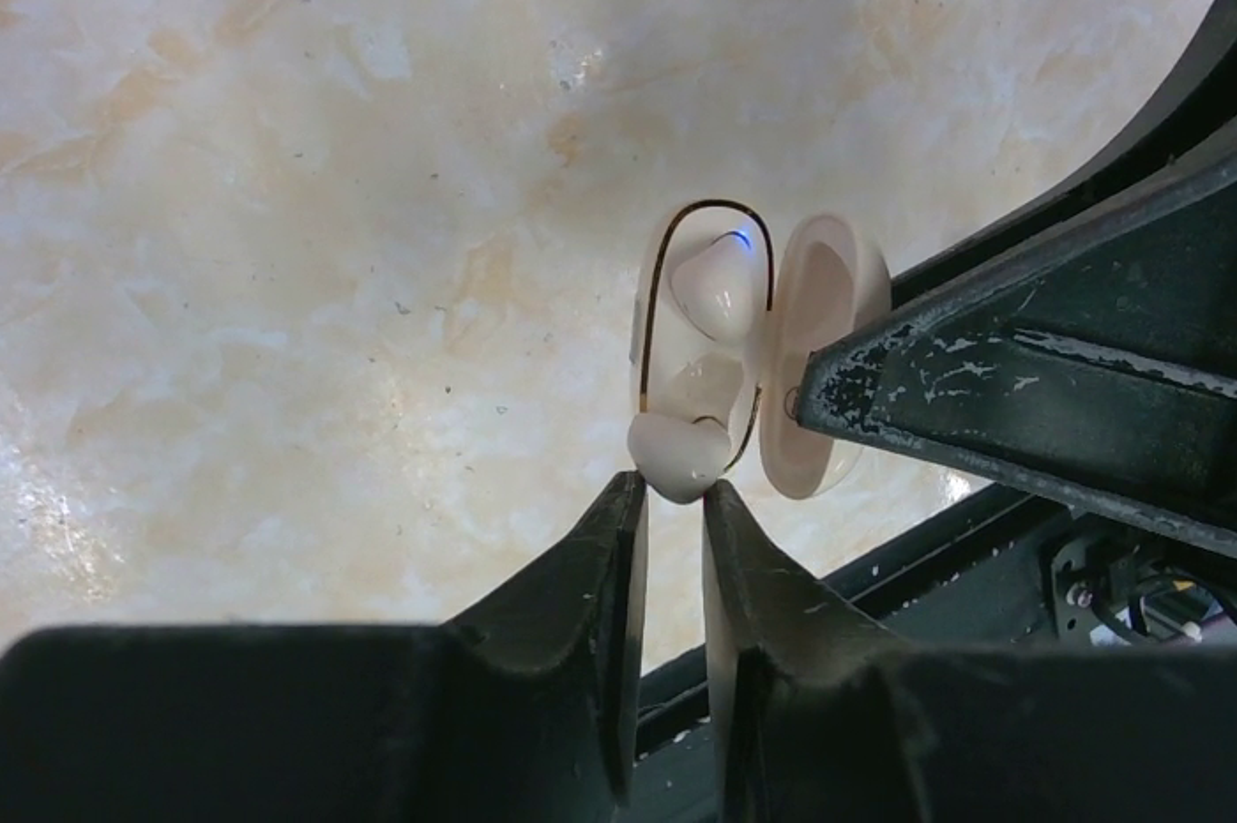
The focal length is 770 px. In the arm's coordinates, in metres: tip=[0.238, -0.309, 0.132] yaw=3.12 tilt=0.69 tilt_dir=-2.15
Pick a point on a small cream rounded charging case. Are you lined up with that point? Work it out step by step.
Small cream rounded charging case: pixel (737, 315)
Going straight down, the gripper lands at: (525, 360)
Offset right in the image ≈ 0.009 m
Offset up in the image ≈ 0.037 m
Image right, in the arm's axes = (cos(yaw), sin(yaw)) = (cos(3.12), sin(3.12)) = (-1.000, 0.022)
Image up, in the arm's axes = (-sin(yaw), cos(yaw)) = (-0.022, -1.000)
Move = offset right · image right + offset up · image up = 0.009 · (-1.000, 0.022) + 0.037 · (-0.022, -1.000) = (-0.010, -0.037) m
Goal = tip + move = (0.238, -0.309) + (-0.010, -0.037) = (0.228, -0.346) m
Distance to move = √((-0.010)² + (-0.037)²) = 0.038 m
Lined up (within 0.02 m)? 0.038 ≥ 0.02, so no
